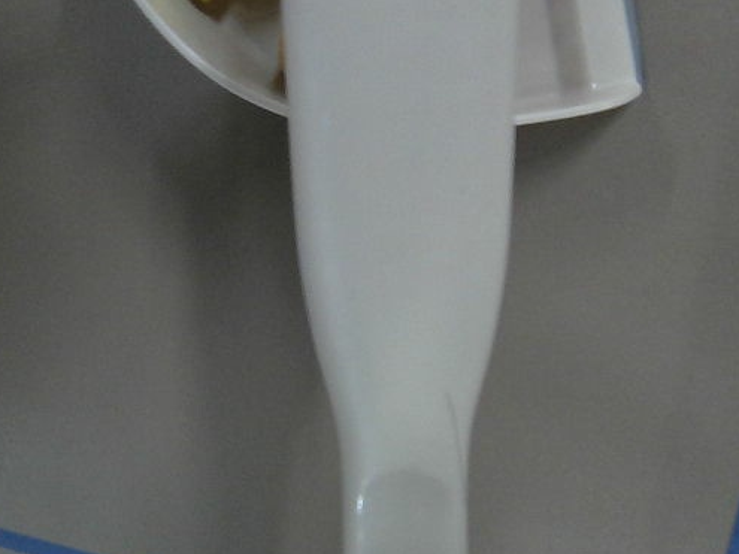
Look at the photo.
Operator: Does pixel column 721, row 100 appear deeper in the image than pixel column 215, row 217?
A) Yes
B) No
Robot: B
Operator: Along the viewing direction, how far away is pixel column 262, row 42?
A) 0.133 m
B) 0.271 m
Robot: B
Operator: How much farther away does pixel column 247, row 481 sit than pixel column 368, row 456?
A) 0.190 m
B) 0.098 m
Robot: A
Operator: How far is pixel column 636, row 275 from pixel column 262, row 42?
A) 0.170 m
B) 0.247 m
Robot: A
Operator: Tell me how far into the scene pixel column 656, row 438 sits, measured from the camera.
A) 0.155 m
B) 0.272 m
Robot: B
Operator: Checking: how far is pixel column 368, row 456 from pixel column 656, row 438?
A) 0.113 m
B) 0.193 m
Robot: B
